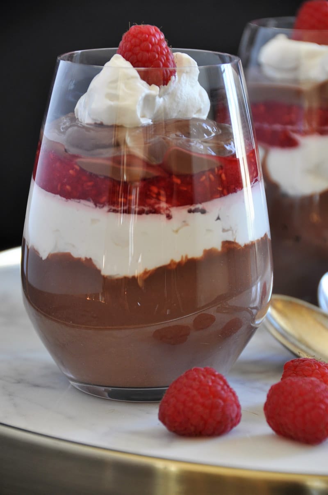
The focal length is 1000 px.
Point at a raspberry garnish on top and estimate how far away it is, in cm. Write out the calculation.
Pixel: (148, 53)
Opposite edges: (130, 28), (169, 81)
Apparent size = sqrt((169 - 130)^2 + (81 - 28)^2) = 66 px
Real size ≈ 1.9 cm
Distance from the camera = focal length * real size / apparent size = 1000 * 1.9 / 66 = 28.8 cm
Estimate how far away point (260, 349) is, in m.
0.362
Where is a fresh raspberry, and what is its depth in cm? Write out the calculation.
Pixel: (200, 405)
Opposite edges: (159, 406), (238, 403)
Apparent size = sqrt((238 - 159)^2 + (406 - 403)^2) = 79 px
Real size ≈ 2.2 cm
Distance from the camera = focal length * real size / apparent size = 1000 * 2.2 / 79 = 27.8 cm
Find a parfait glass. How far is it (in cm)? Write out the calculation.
Pixel: (144, 224)
Opposite edges: (137, 400), (174, 51)
Apparent size = sqrt((174 - 137)^2 + (400 - 51)^2) = 351 px
Real size ≈ 10.3 cm
Distance from the camera = focal length * real size / apparent size = 1000 * 10.3 / 351 = 29.3 cm
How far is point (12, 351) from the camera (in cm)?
34.6
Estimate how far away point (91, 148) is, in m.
0.286
